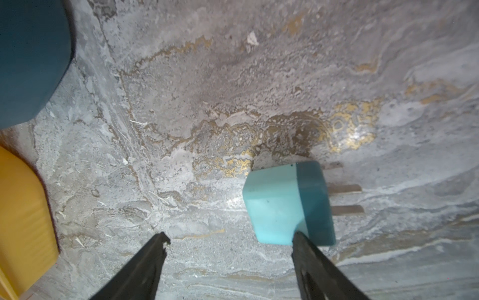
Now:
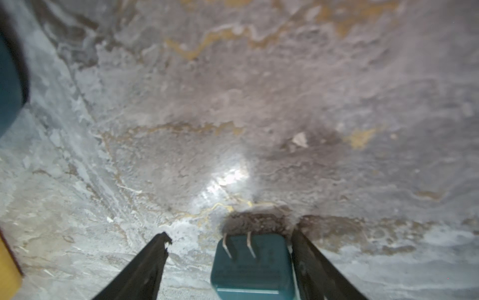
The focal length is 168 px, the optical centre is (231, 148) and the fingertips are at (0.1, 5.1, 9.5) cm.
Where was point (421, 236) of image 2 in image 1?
[375, 117]
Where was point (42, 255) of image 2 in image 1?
[75, 219]
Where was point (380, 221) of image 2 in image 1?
[334, 108]
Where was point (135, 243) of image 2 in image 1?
[145, 185]
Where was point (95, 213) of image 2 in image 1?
[115, 157]
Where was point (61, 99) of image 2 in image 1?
[94, 49]
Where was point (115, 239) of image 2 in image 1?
[130, 184]
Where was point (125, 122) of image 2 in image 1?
[134, 57]
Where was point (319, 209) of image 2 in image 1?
[281, 106]
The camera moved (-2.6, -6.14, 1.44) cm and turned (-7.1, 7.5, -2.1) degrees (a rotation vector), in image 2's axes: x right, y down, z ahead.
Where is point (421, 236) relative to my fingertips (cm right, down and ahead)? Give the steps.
Same point in image 1: (375, 117)
Lens distortion: small
Corrected for the turn = (375, 117) rotated by (7.1, -7.5, 2.1) degrees = (345, 104)
Shift in y = 104 - 236 = -132 px
Pixels from centre = 104 - 148 = -44 px
Depth = (focal length · move down - pixels from centre · move ahead) / shift = (168 · (-6.14) - (-44) · 1.44) / (-132) = (-1031.52 - (-63.36)) / (-132) = -968.16 / (-132) = 7.3 cm
Right of the camera ≈ 8.3 cm
Down from the camera ≈ 3.6 cm
From the fingertips = (right, down, depth) - fingertips = (8.3, 3.6, 7.3) - (0.1, 5.1, 9.5) = (8.2, -1.5, -2.2) cm
Between the fingers? no
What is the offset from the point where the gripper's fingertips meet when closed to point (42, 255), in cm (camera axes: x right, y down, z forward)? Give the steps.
Same point in image 1: (75, 219)
Lens distortion: small
Corrected for the turn = (75, 219) rotated by (7.1, -7.5, 2.1) degrees = (34, 197)
Shift in y = 197 - 255 = -58 px
Pixels from centre = 197 - 148 = 49 px
Depth = (focal length · move down - pixels from centre · move ahead) / shift = (168 · (-6.14) - 49 · 1.44) / (-58) = (-1031.52 - 70.56) / (-58) = -1102.08 / (-58) = 19.0 cm
Right of the camera ≈ -21.5 cm
Down from the camera ≈ 11.4 cm
From the fingertips = (right, down, depth) - fingertips = (-21.5, 11.4, 19.0) - (0.1, 5.1, 9.5) = (-21.6, 6.3, 9.5) cm
Between the fingers? no
